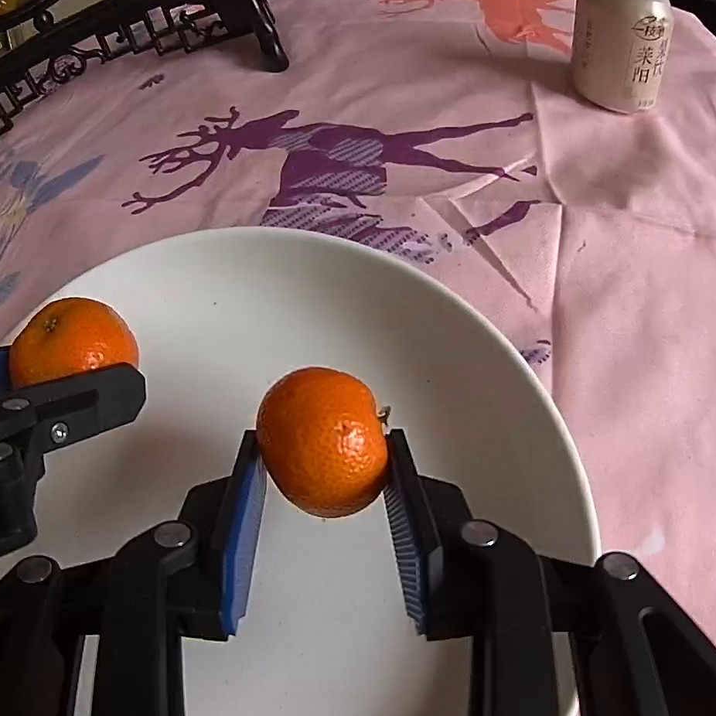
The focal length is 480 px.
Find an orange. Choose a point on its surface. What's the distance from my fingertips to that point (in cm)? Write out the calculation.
Where the fingertips would meet: pixel (331, 456), depth ≈ 12.9 cm
Orange: pixel (318, 425), depth ≈ 10.2 cm
Forward = object depth - fingertip depth = 10.2 - 12.9 = -2.7 cm
Right of the fingertips ≈ -0.3 cm
Down from the fingertips ≈ -1.5 cm
Distance = √(forward² + right² + down²) = √((-2.7)² + (-0.3)² + (-1.5)²) = 3.1 cm
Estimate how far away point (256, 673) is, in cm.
12.2
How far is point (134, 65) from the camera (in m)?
0.405
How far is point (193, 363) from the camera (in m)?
0.185
